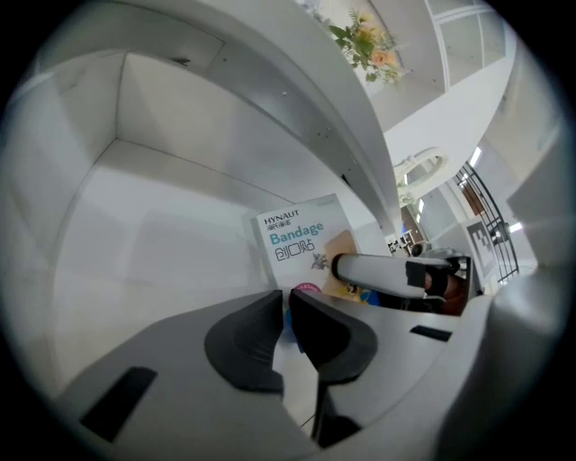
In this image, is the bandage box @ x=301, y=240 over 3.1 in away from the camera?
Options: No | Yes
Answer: Yes
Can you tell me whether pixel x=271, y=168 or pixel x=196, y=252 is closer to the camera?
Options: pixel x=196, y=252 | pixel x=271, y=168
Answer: pixel x=196, y=252
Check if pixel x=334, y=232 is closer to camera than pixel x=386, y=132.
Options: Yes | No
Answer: Yes
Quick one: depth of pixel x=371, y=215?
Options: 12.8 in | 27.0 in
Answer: 12.8 in
